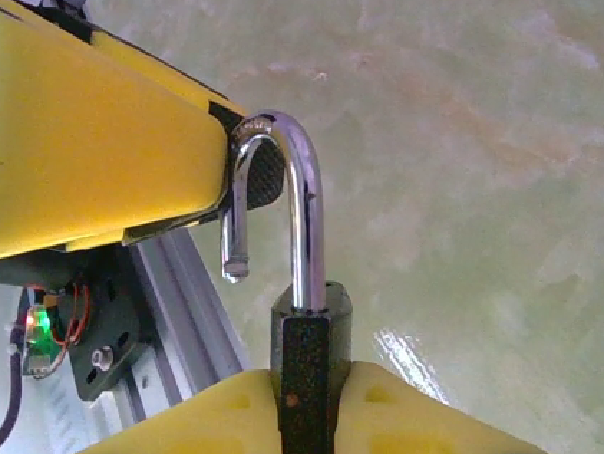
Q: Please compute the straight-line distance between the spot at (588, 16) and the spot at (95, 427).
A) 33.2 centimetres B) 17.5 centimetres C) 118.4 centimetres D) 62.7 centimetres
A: A
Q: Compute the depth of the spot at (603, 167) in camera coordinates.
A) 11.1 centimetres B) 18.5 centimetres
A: B
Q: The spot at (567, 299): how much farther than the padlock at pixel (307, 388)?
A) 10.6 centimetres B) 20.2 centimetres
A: A
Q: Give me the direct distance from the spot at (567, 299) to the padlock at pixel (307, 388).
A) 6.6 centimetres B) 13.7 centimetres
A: B
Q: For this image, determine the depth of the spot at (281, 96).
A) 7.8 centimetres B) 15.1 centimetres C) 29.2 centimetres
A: C
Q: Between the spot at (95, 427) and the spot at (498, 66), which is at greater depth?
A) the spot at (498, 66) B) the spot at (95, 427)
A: B
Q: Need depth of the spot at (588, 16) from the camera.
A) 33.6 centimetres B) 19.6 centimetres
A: B
